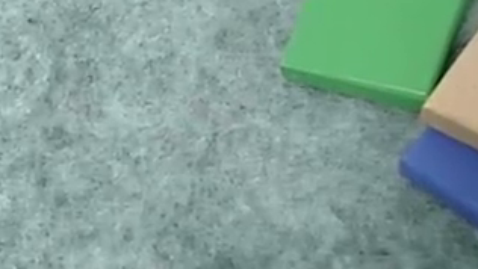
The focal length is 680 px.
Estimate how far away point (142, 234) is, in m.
0.170
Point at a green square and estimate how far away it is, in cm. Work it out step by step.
Location: (381, 12)
Endpoints: (302, 2), (452, 38)
Size in pixels = √((452 − 302)² + (38 − 2)²) = 154 px
Physical size ≈ 3.6 cm
Distance from the camera = focal length × physical size ÷ size in pixels = 680 × 3.6 ÷ 154 = 15.9 cm
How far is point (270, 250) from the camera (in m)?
0.159
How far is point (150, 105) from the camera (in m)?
0.182
